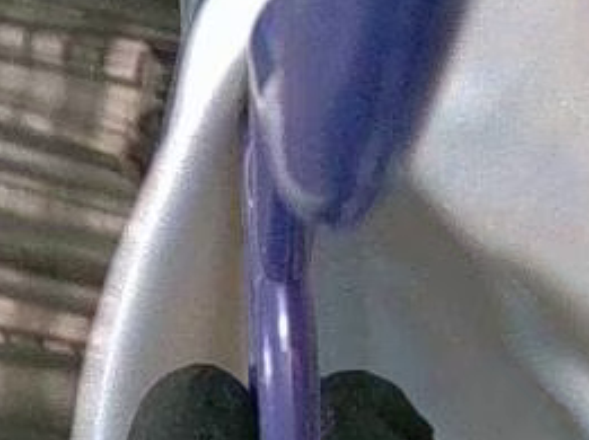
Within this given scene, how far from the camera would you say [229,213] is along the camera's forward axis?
0.305 ft

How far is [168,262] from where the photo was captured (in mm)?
95

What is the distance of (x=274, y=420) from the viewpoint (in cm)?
7.4

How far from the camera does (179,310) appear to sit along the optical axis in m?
0.099

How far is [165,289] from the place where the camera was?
0.097 metres
